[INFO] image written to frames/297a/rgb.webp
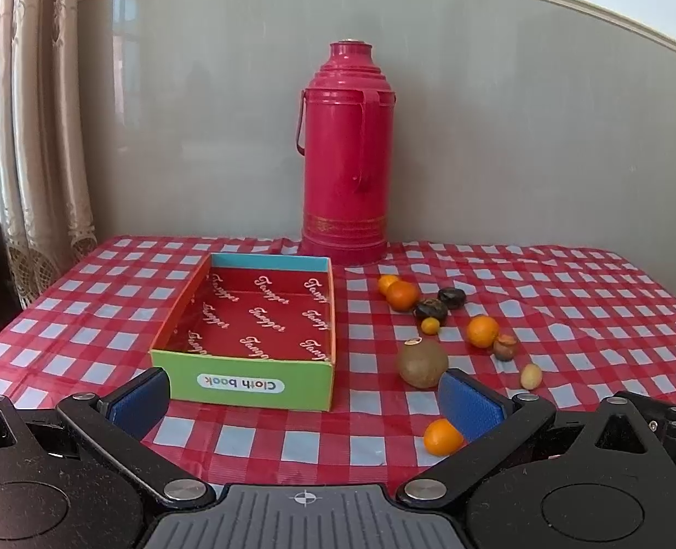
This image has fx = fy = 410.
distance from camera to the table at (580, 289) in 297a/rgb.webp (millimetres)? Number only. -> 620
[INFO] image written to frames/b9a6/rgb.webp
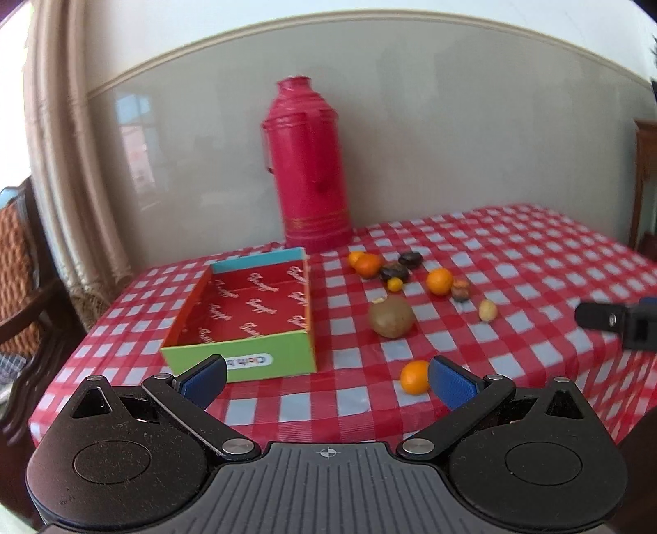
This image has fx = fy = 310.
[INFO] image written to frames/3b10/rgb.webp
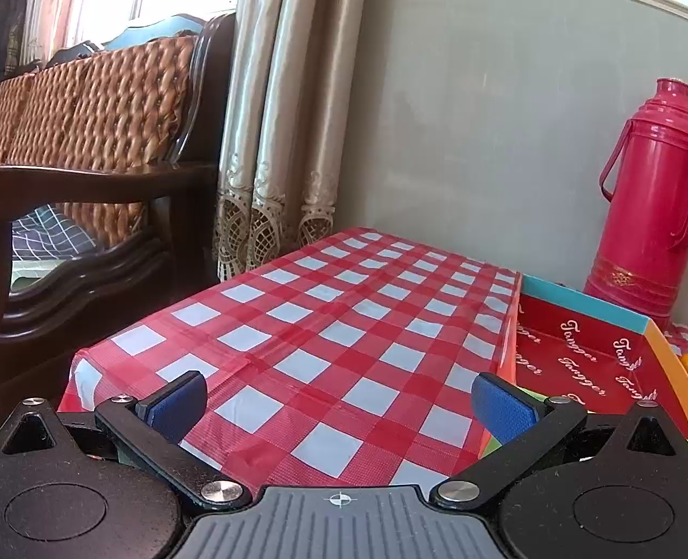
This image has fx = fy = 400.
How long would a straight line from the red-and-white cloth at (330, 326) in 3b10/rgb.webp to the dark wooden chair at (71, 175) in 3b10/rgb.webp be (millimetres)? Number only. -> 402
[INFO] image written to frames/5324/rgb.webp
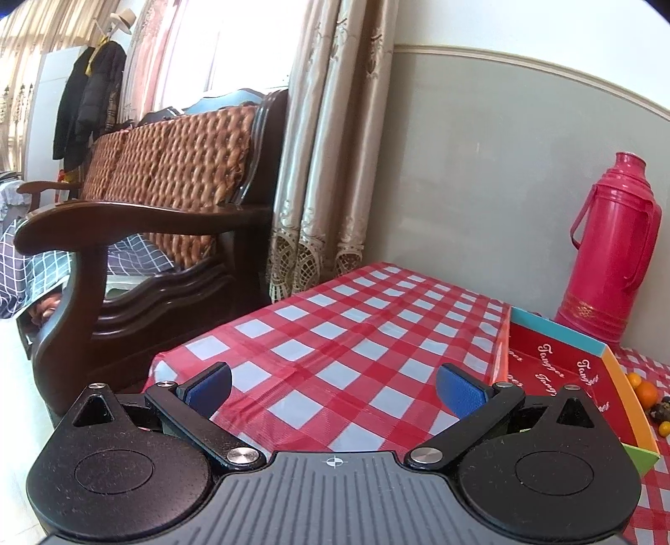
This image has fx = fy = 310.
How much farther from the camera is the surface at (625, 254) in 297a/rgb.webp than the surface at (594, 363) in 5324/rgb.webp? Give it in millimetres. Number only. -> 517
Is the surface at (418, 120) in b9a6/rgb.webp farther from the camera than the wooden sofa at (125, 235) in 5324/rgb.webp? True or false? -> True
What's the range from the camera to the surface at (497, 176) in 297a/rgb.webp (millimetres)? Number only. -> 760
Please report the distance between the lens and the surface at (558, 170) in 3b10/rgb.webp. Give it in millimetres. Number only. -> 571
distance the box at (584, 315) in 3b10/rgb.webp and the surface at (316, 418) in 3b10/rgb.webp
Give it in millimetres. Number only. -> 313
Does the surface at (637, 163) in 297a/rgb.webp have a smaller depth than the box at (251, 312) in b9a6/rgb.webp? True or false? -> False
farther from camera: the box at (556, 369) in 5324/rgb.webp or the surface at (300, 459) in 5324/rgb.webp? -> box at (556, 369) in 5324/rgb.webp
